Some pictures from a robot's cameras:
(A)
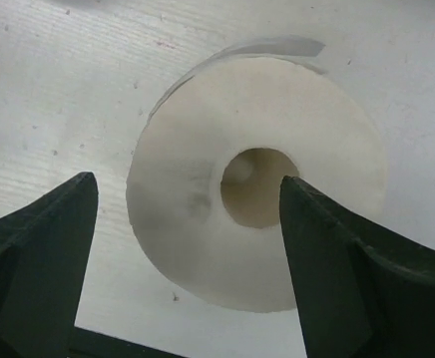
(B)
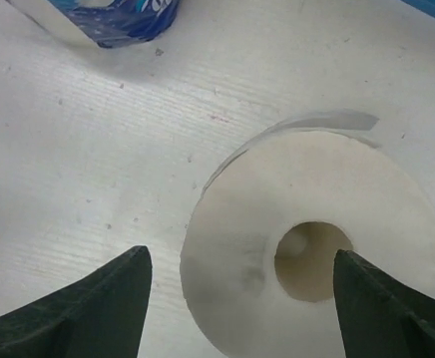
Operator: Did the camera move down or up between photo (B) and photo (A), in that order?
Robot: down
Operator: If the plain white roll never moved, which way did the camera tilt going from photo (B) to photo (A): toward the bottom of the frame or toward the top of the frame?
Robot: toward the bottom of the frame
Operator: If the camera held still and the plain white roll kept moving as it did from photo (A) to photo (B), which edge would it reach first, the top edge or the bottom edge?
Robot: the bottom edge
